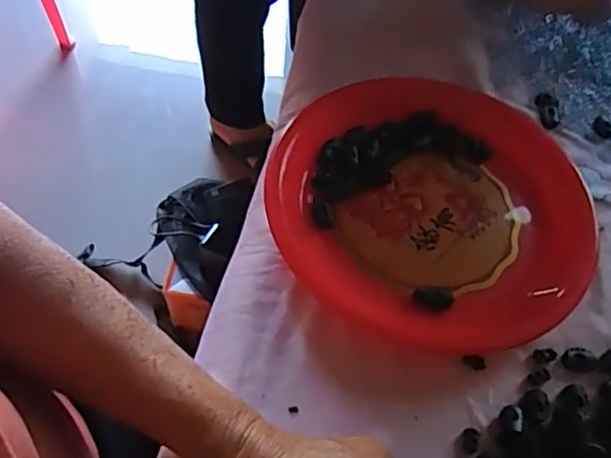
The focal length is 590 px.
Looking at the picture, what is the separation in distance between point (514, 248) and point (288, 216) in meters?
0.182

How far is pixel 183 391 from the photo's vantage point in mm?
344

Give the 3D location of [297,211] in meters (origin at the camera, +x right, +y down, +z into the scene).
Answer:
(-0.007, -0.014, 0.472)

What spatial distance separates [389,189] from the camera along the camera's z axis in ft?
1.614

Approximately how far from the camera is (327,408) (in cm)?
40.2

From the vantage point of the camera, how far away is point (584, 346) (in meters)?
0.431

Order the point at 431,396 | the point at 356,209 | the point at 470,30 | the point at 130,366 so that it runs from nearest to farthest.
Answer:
the point at 130,366, the point at 431,396, the point at 356,209, the point at 470,30

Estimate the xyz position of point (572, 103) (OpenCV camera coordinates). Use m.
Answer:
(0.255, -0.120, 0.563)

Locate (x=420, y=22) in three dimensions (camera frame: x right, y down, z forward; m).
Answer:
(0.116, -0.208, 0.593)

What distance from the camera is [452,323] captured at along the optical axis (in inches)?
16.83

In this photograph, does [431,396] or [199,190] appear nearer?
[431,396]

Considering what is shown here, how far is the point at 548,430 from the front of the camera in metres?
0.390

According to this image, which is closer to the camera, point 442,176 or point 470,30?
point 442,176

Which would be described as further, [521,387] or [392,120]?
[392,120]

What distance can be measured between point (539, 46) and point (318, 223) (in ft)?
1.023

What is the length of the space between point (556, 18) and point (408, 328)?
0.386 meters

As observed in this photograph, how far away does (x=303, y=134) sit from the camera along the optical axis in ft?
1.637

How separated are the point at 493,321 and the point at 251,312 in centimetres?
17.5

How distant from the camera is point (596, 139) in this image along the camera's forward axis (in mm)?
545

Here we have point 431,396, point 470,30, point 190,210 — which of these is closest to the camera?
point 431,396

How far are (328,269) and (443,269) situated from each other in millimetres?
89

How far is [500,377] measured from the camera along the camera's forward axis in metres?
0.421

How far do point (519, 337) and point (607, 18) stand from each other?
0.402 meters
